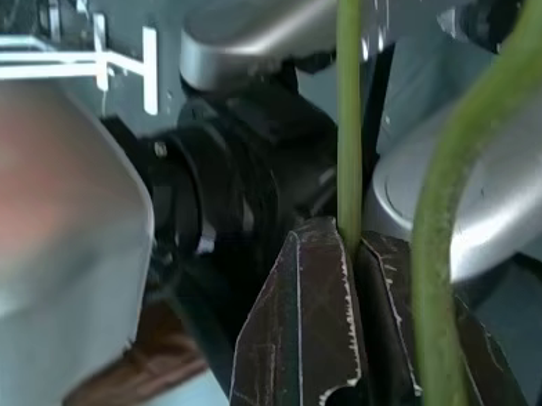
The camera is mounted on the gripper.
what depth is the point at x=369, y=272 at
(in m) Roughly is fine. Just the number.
0.07
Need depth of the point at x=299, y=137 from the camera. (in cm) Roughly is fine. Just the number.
32
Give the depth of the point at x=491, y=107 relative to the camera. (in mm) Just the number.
61
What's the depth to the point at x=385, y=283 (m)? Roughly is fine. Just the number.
0.07
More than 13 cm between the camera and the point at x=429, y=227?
No
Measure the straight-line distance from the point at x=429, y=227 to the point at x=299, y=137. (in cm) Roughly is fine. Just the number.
26
